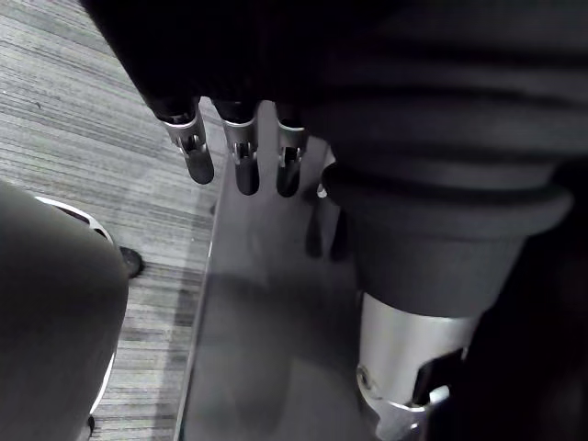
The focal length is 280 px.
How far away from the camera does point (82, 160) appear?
1.585ft

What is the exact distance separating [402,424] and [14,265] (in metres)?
0.171

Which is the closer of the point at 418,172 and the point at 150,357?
the point at 418,172

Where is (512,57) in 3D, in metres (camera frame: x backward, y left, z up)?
(-0.035, -0.027, 0.022)

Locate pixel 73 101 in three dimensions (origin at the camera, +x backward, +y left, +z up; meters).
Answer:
(-0.478, 0.395, 0.219)

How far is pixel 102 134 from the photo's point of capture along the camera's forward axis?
49.7 cm

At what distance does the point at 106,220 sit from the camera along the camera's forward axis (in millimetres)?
497

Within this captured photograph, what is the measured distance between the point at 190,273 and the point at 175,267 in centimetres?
3.1

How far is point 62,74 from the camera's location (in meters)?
0.472

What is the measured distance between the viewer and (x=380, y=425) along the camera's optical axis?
0.081 m

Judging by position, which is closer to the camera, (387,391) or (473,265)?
(473,265)

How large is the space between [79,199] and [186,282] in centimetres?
23.3

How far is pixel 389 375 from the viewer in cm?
7.3

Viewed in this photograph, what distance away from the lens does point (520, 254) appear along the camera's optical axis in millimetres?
79

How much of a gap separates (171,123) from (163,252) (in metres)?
0.497

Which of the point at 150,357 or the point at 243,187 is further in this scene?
the point at 150,357

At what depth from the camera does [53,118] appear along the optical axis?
466 millimetres
